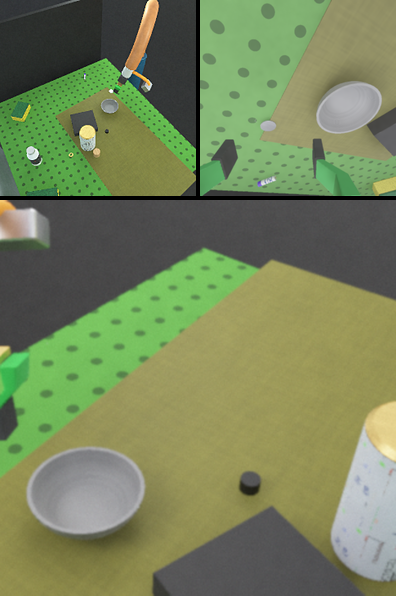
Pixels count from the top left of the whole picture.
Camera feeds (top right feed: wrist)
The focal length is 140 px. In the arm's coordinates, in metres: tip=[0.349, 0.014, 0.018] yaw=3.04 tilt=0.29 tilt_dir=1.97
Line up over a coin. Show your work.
Coin: pixel (268, 125)
Spot straight below the gripper: (274, 103)
Offset right in the picture: about -0.014 m
Offset up in the picture: about -0.040 m
Picture right, in the arm's axes = (cos(yaw), sin(yaw)) = (cos(3.04), sin(3.04)) = (-0.995, 0.101)
Picture up, in the arm's axes = (-sin(yaw), cos(yaw)) = (-0.101, -0.995)
Move = offset right * picture right + offset up * picture up = -0.014 * (-0.995, 0.101) + (-0.040) * (-0.101, -0.995) = (0.018, 0.038) m
New position = tip + move = (0.349, 0.014) + (0.018, 0.038) = (0.367, 0.052) m
Length of the move = sqrt(0.018^2 + 0.038^2) = 0.042 m
Lined up before the move (within 0.02 m)? 0.042 >= 0.02, so no
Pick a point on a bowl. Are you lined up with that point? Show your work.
Bowl: pixel (348, 106)
Spot straight below the gripper: (274, 103)
Offset right in the picture: about 0.109 m
Offset up in the picture: about -0.016 m
Picture right, in the arm's axes = (cos(yaw), sin(yaw)) = (cos(3.04), sin(3.04)) = (-0.995, 0.101)
Picture up, in the arm's axes = (-sin(yaw), cos(yaw)) = (-0.101, -0.995)
Move = offset right * picture right + offset up * picture up = 0.109 * (-0.995, 0.101) + (-0.016) * (-0.101, -0.995) = (-0.107, 0.027) m
New position = tip + move = (0.349, 0.014) + (-0.107, 0.027) = (0.242, 0.041) m
Length of the move = sqrt((-0.107)^2 + 0.027^2) = 0.110 m
Lined up (within 0.02 m)? 0.110 >= 0.02, so no
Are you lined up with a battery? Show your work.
Battery: pixel (267, 180)
Spot straight below the gripper: (274, 103)
Offset right in the picture: about -0.040 m
Offset up in the picture: about -0.214 m
Picture right, in the arm's axes = (cos(yaw), sin(yaw)) = (cos(3.04), sin(3.04)) = (-0.995, 0.101)
Picture up, in the arm's axes = (-sin(yaw), cos(yaw)) = (-0.101, -0.995)
Move = offset right * picture right + offset up * picture up = -0.040 * (-0.995, 0.101) + (-0.214) * (-0.101, -0.995) = (0.061, 0.209) m
New position = tip + move = (0.349, 0.014) + (0.061, 0.209) = (0.410, 0.223) m
Length of the move = sqrt(0.061^2 + 0.209^2) = 0.218 m
Lined up (within 0.02 m)? 0.218 >= 0.02, so no
